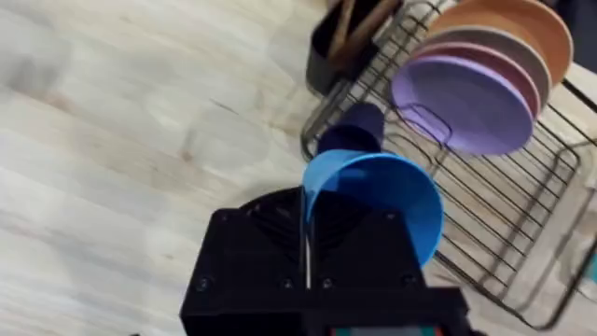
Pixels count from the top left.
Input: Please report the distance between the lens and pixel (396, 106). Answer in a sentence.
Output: I'd say 0.491 metres.
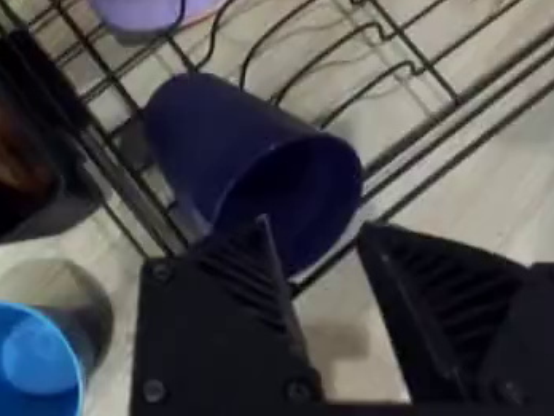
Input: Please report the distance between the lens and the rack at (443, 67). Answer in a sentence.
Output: I'd say 0.373 metres.
